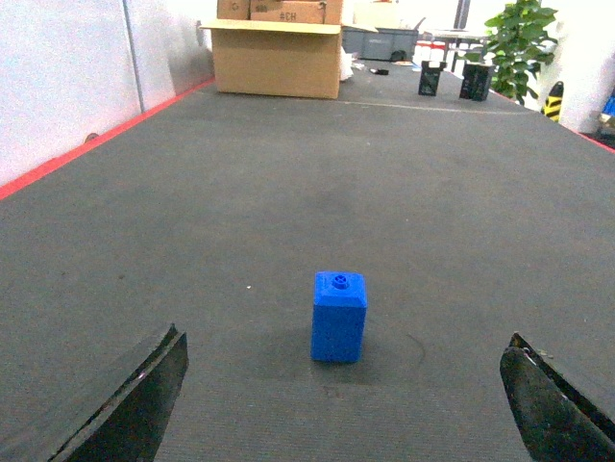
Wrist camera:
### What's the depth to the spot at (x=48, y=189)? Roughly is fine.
655 millimetres

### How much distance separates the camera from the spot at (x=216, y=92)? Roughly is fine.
1424 millimetres

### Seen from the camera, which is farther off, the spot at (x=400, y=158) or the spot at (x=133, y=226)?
The spot at (x=400, y=158)

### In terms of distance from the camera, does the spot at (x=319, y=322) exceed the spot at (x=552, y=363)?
Yes

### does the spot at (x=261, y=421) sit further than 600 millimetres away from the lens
No

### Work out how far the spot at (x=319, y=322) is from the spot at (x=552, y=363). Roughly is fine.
256 millimetres

